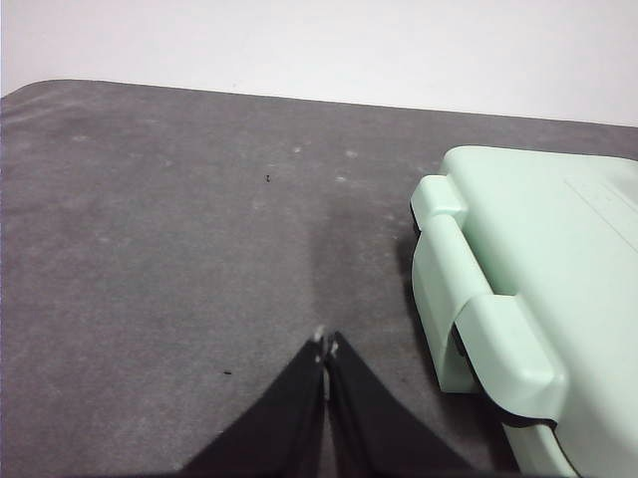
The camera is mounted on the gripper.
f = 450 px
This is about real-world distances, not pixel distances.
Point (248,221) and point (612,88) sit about 25.2 in from each other.
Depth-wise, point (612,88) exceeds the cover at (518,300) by 19.6 in.
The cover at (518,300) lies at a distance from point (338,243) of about 7.1 in.
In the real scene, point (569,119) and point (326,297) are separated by 24.3 in, point to point.
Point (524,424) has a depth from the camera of 7.0 in.
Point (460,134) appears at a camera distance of 24.3 in.
